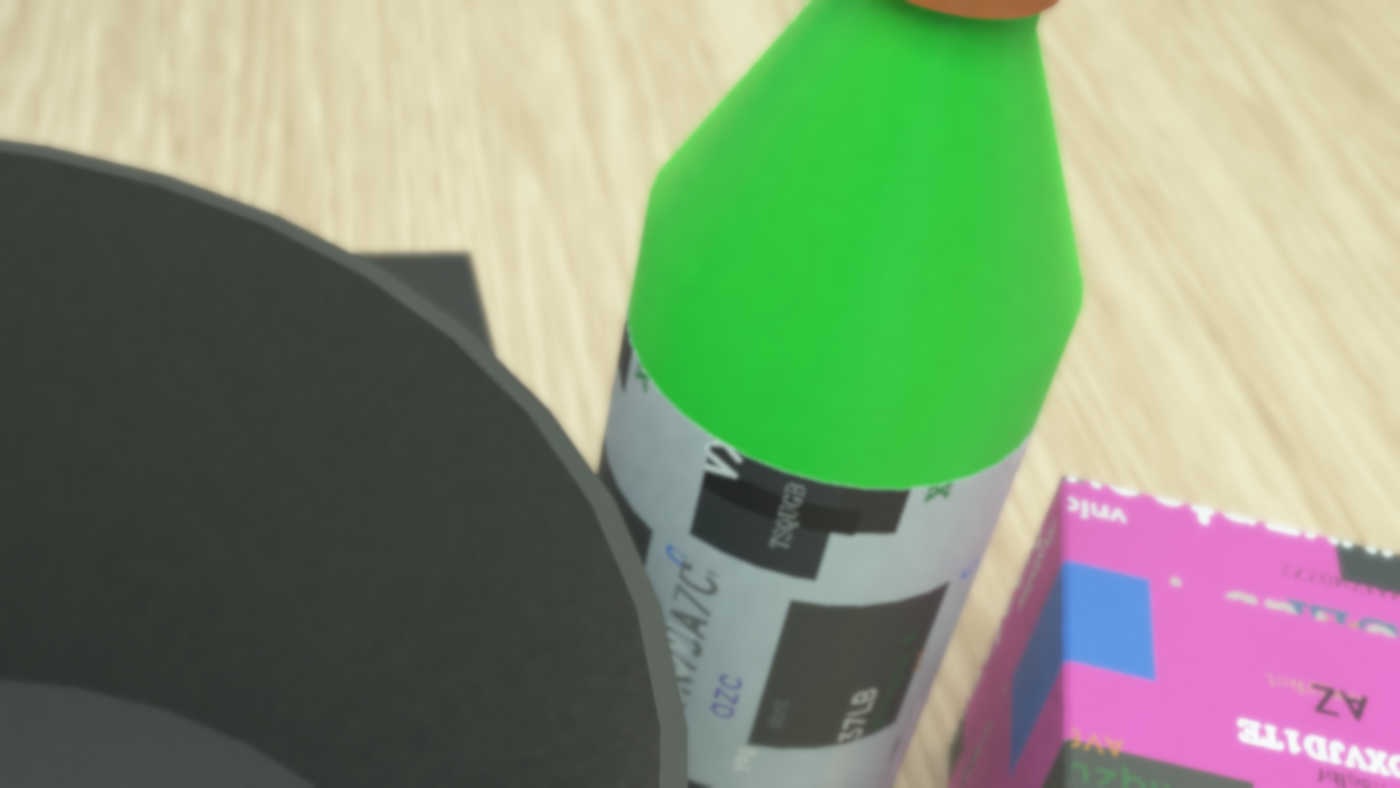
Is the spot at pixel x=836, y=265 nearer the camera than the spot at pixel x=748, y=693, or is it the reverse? The spot at pixel x=836, y=265
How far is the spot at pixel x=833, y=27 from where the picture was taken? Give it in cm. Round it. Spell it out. Twenty-one centimetres
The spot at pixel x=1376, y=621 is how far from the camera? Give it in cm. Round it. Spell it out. Twenty-eight centimetres
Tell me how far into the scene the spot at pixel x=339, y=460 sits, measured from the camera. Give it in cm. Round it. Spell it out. Twenty-six centimetres
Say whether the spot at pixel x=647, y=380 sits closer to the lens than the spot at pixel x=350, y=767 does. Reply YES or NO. YES
